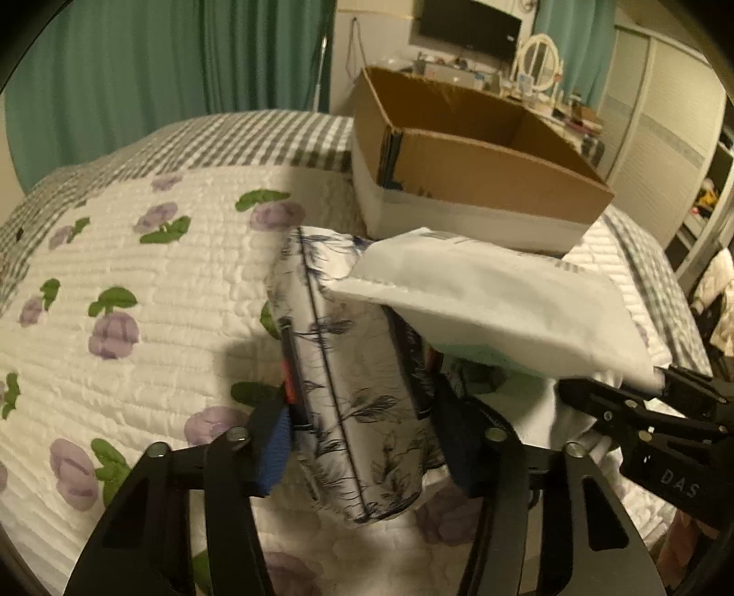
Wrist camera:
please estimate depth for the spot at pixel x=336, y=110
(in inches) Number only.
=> 64.3
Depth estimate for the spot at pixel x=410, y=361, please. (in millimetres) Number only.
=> 97
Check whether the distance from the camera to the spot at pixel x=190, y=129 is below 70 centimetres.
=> Yes
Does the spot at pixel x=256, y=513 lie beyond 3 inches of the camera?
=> Yes
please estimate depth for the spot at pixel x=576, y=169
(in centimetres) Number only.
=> 19.9
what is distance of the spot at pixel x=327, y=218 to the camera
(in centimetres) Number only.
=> 23.0
